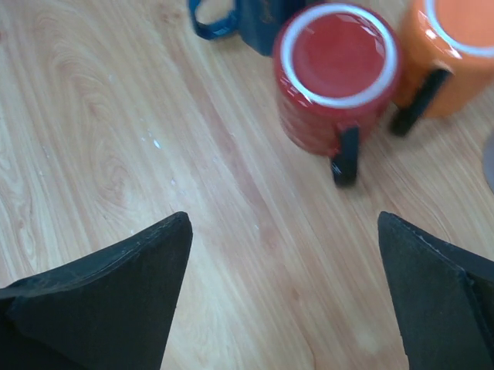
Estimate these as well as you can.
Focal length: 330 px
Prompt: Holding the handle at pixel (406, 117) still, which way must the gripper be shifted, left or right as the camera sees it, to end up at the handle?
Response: right

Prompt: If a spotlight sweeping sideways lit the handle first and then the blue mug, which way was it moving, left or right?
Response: left

